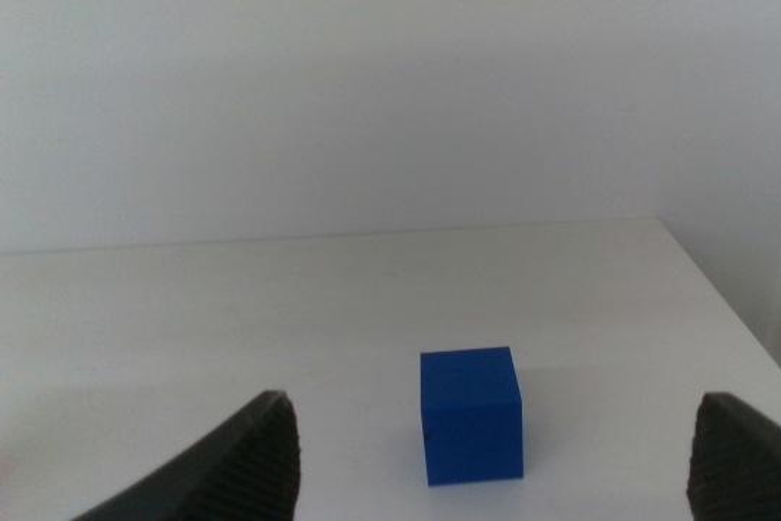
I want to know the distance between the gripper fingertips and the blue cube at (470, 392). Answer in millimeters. The blue cube at (470, 392) is 206mm away.
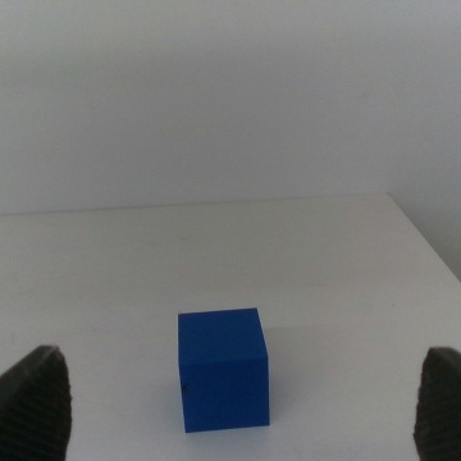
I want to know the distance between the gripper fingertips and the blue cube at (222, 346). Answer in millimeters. The blue cube at (222, 346) is 209mm away.
